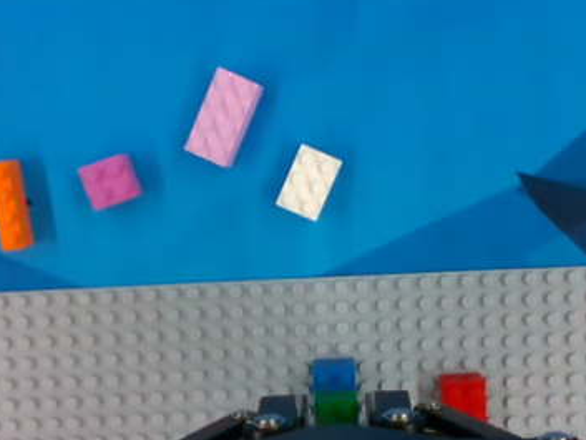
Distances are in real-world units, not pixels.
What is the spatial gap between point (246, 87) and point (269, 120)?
0.017m

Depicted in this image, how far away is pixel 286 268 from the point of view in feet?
0.939

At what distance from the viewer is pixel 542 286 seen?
28.2cm

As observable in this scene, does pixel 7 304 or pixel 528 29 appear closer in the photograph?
pixel 528 29

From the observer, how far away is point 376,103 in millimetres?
276

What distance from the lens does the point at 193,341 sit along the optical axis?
0.290 metres

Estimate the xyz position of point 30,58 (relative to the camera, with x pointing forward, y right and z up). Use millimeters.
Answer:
(281, -95, 59)

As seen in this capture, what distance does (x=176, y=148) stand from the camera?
0.927 ft

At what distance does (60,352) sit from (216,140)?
0.337 ft

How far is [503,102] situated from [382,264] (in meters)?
0.076

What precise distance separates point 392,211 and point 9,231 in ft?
0.460

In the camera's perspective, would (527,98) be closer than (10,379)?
Yes

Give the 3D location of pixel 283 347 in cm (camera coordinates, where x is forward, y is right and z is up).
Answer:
(28.8, -0.4, -4.9)

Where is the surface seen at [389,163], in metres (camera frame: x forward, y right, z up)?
(0.279, 0.036, 0.021)

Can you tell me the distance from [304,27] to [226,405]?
0.482 feet

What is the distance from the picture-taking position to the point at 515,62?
272mm

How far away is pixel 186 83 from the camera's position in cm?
27.9

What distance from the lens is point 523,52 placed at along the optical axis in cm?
27.1

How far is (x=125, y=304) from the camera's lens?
0.953 feet
